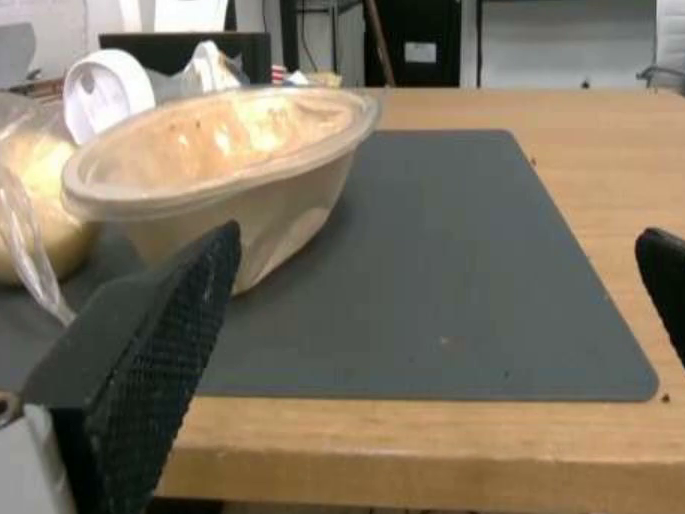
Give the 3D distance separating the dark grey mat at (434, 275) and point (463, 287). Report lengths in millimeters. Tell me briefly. I'd say 21 millimeters.
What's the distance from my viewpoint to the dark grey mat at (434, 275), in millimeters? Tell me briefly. 294 millimeters or so.
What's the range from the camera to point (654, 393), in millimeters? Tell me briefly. Somewhere near 196 millimeters.
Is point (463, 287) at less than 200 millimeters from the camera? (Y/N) N
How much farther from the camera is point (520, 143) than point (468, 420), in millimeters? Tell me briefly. Looks like 305 millimeters.
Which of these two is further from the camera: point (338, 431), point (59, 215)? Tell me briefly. Point (59, 215) is farther.
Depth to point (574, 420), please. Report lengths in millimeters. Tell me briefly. That's 191 millimeters.
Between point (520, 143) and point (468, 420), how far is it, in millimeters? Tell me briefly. About 365 millimeters.
